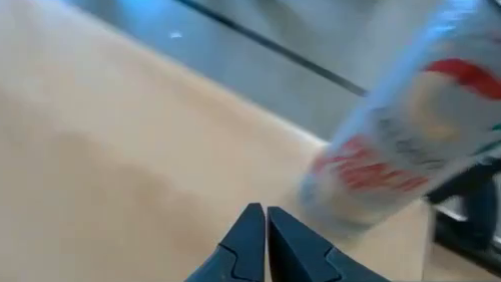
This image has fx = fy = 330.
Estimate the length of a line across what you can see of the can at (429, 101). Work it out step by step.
Actual span: about 4.9 cm
Edge pixels: (393, 71), (489, 150)
Span in pixels = sqrt((489 - 393)^2 + (150 - 71)^2) = 124 px
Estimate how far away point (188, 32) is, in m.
1.651
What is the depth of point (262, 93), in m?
1.531
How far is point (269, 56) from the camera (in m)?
1.686
